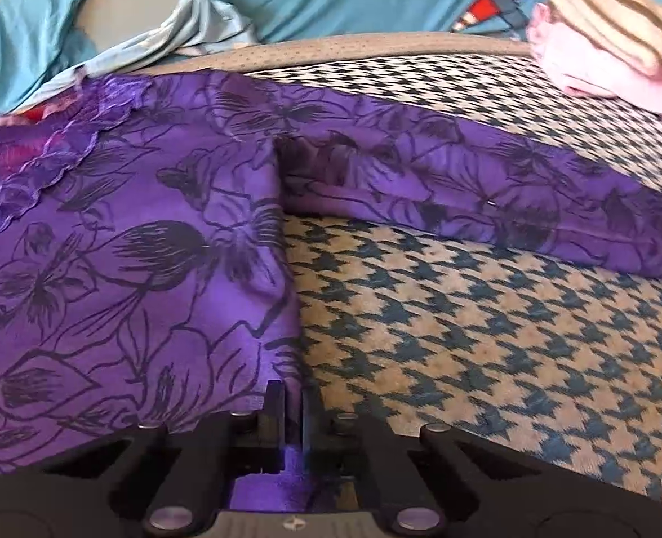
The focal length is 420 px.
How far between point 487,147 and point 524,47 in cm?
32.2

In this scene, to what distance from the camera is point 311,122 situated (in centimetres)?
31.0

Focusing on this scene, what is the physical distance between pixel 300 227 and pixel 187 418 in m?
0.129

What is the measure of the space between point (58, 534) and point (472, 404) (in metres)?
0.159

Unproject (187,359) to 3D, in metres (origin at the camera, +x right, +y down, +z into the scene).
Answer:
(-0.063, 0.040, 0.176)

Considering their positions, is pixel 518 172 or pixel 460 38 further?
pixel 460 38

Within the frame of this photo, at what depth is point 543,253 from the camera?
21.8cm

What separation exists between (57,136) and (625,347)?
0.452 m

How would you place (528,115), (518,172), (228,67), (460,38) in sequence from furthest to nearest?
(460,38) > (228,67) > (528,115) > (518,172)

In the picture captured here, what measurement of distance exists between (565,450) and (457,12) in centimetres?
51.1

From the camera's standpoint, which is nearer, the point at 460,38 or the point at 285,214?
the point at 285,214

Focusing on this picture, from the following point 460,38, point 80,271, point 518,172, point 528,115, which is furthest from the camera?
point 460,38

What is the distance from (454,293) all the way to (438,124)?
15.4cm

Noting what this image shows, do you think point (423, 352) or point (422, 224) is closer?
point (423, 352)

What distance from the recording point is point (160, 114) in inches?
12.62

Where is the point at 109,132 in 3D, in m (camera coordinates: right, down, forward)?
(-0.184, -0.119, 0.307)

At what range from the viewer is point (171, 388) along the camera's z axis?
0.546 feet

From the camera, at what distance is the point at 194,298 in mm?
197

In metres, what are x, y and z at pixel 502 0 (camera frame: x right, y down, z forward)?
(0.241, -0.367, 0.454)

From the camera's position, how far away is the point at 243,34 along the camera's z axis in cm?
40.4

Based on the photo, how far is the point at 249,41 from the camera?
40.9 centimetres

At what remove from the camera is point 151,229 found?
0.755 feet

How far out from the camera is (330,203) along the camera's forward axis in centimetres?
24.4
